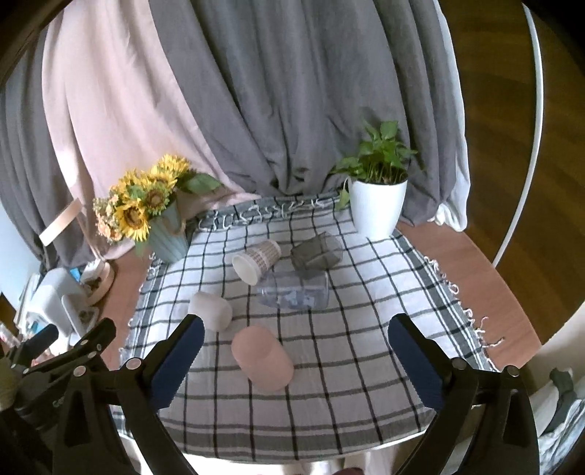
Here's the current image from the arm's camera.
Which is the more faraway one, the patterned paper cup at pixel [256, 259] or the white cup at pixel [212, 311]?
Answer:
The patterned paper cup.
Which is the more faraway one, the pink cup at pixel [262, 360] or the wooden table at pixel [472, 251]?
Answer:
The wooden table.
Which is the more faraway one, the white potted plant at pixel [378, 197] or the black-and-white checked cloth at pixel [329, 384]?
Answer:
The white potted plant.
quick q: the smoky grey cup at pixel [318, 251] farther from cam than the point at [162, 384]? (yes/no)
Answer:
Yes.
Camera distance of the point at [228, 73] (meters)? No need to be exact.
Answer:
0.40 meters.
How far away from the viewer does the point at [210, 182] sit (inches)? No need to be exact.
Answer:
22 inches.
